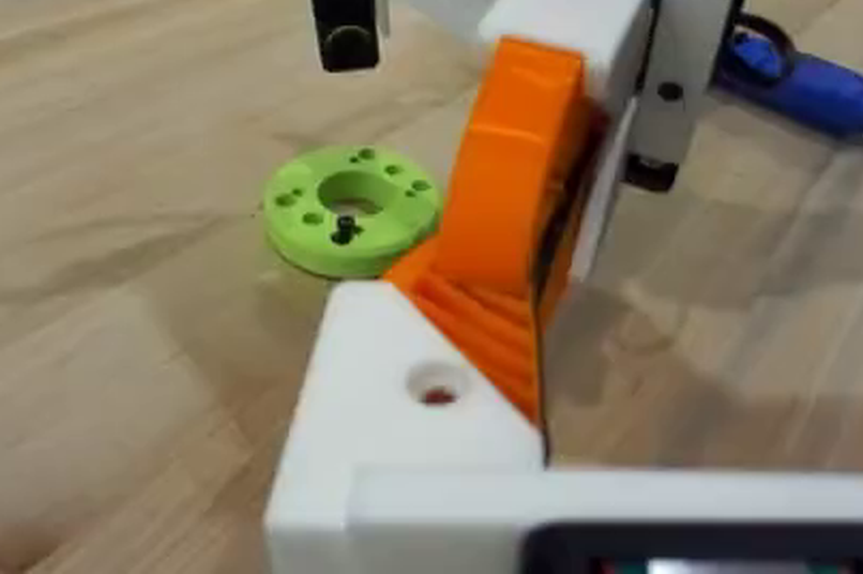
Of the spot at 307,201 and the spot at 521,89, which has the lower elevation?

the spot at 307,201

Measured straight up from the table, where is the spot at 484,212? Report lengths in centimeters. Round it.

20 centimetres

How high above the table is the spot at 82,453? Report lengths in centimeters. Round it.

0 centimetres

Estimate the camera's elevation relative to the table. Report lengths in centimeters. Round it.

28 centimetres

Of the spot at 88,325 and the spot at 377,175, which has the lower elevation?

the spot at 88,325

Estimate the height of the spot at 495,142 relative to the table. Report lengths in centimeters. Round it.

21 centimetres

